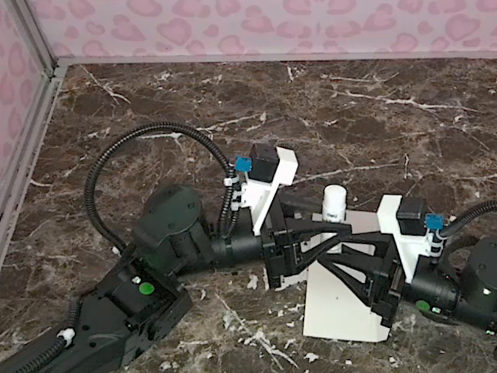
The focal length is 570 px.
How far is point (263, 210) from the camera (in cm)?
59.9
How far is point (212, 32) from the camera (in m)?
1.221
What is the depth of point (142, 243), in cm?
55.5
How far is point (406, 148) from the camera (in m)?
1.083
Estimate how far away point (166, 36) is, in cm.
123.3
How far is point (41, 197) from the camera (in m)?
1.019
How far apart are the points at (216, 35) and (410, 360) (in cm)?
73.8
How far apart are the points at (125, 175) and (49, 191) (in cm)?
13.6
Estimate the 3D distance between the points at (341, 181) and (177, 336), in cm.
38.0
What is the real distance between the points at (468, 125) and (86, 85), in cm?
78.6
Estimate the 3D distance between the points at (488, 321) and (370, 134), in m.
0.539
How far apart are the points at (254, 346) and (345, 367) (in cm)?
13.8
